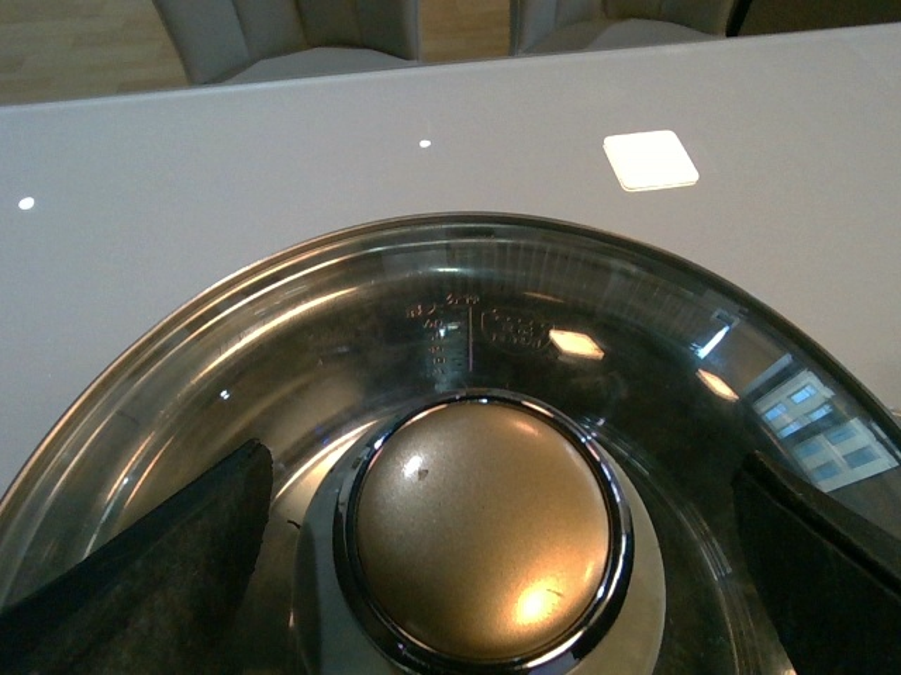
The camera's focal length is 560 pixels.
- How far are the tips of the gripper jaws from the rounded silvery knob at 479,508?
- 18 mm
